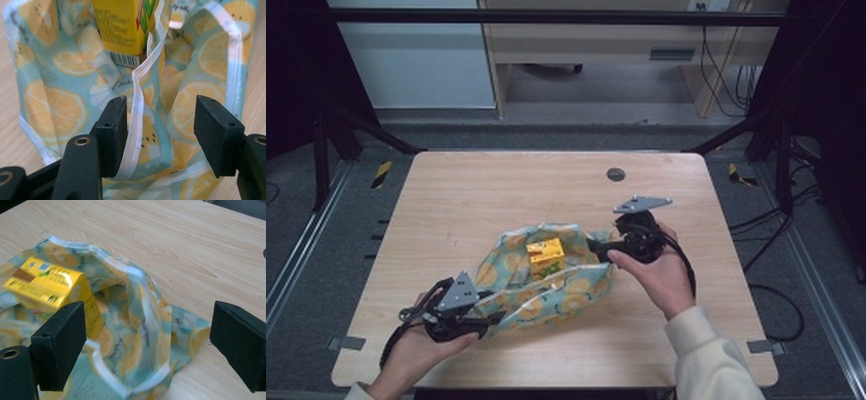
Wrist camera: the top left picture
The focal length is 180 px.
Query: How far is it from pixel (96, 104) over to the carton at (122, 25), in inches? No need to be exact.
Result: roughly 3 in
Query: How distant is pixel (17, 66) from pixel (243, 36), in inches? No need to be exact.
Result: Just about 7 in.
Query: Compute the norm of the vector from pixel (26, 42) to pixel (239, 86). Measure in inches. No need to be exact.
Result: ~7 in
